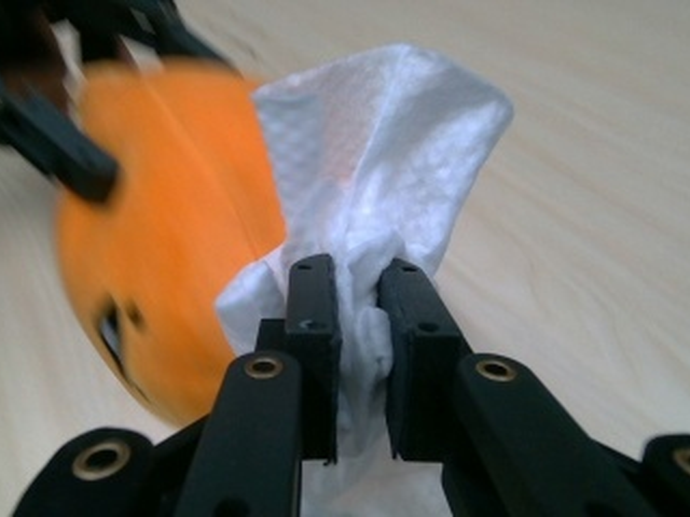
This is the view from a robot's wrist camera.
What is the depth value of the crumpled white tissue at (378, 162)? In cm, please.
10.9
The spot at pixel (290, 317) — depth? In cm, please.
7.5
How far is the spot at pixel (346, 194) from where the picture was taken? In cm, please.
10.9
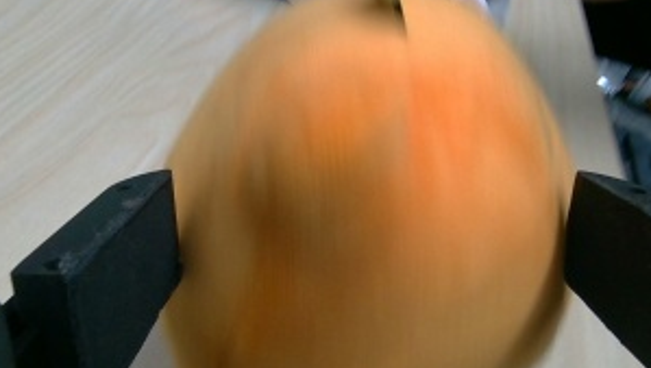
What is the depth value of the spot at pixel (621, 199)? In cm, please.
8.1
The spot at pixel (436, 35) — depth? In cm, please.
8.8
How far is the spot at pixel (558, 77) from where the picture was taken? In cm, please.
30.8
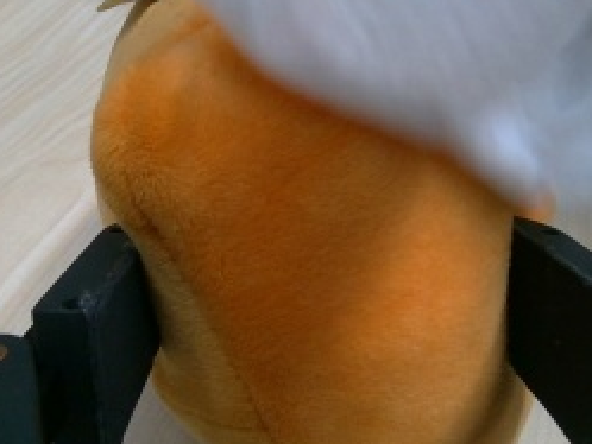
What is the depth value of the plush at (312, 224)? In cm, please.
7.2
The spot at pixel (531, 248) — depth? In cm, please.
8.6
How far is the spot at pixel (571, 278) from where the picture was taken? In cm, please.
7.8
